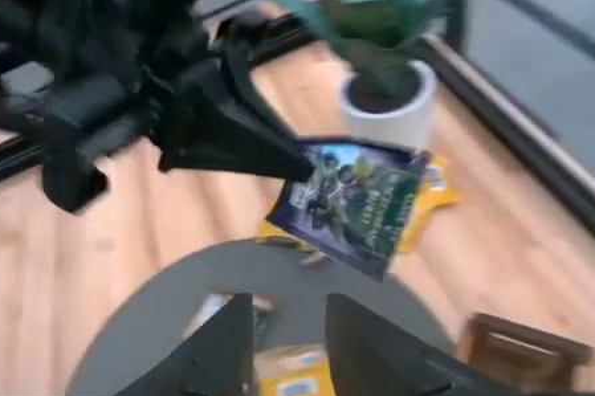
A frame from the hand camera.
Split the photo with one vertical cut so the dark tea packet at (342, 211) and the yellow packet at (436, 195) land in different parts: is the dark tea packet at (342, 211) in the left or right part?

left

If a tracker's offset is estimated x minus true x (rightward positive), and it put the estimate on the yellow packet at (436, 195) when the truth was the dark tea packet at (342, 211), is the offset negative or positive?

positive

If the yellow packet at (436, 195) were put where the dark tea packet at (342, 211) is and the dark tea packet at (342, 211) where the yellow packet at (436, 195) is, would the dark tea packet at (342, 211) be moving away from the camera?

yes

If a sensor reports each object's distance from the lens in meters, which reading would be higher, the dark tea packet at (342, 211) or the yellow packet at (436, 195)?

the yellow packet

Which direction of camera yaw, left or right, would take the plant pot at (398, 127) farther from the middle of the image?

left

